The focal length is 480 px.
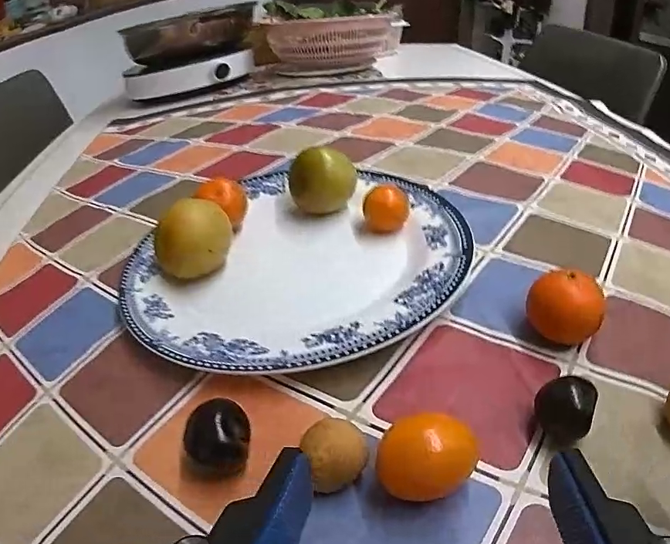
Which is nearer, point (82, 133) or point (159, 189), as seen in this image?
point (159, 189)

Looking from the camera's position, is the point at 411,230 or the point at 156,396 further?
the point at 411,230

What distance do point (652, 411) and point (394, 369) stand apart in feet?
0.407

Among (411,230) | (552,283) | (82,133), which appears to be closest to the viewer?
(552,283)

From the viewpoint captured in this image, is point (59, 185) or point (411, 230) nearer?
point (411, 230)

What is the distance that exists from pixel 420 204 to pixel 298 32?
53.5cm

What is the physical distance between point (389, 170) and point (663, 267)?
236 millimetres

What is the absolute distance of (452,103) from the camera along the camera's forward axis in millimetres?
602

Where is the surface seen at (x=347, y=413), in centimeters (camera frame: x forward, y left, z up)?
(19.4, -0.4, -6.0)

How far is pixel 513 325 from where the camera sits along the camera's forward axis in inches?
9.08

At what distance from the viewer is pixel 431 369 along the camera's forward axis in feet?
0.693

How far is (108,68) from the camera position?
1.697 m

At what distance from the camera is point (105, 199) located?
1.390ft

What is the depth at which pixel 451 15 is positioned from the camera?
2190mm

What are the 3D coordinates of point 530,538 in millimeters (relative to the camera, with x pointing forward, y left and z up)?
(137, -66, -94)

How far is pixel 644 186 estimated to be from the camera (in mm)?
380

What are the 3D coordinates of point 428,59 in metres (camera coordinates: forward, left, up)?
(0.936, -0.180, 0.463)

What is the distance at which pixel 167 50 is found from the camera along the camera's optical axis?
2.360 feet

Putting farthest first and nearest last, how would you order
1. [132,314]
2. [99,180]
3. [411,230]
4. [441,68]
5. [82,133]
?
[441,68], [82,133], [99,180], [411,230], [132,314]

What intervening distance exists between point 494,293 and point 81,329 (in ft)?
0.813

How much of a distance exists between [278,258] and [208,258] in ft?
0.153

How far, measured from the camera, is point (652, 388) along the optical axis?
0.603ft
